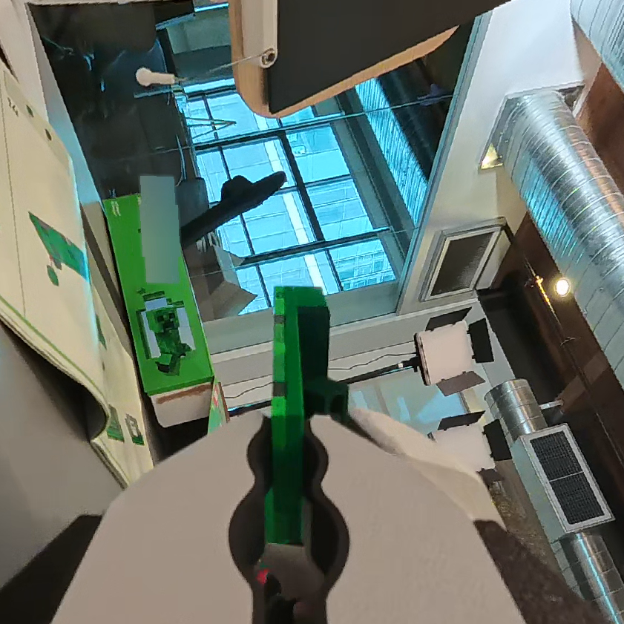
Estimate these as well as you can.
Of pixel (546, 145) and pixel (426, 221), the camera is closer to pixel (546, 145).
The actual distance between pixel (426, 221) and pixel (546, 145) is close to ninety-five centimetres.
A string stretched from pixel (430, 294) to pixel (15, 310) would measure four hundred eighty-five centimetres.
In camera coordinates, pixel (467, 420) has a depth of two hundred forty-nine centimetres.
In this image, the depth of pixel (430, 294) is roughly four hundred ninety-seven centimetres.
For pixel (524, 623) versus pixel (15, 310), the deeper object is pixel (15, 310).
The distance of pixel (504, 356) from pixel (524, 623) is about five hundred seven centimetres.
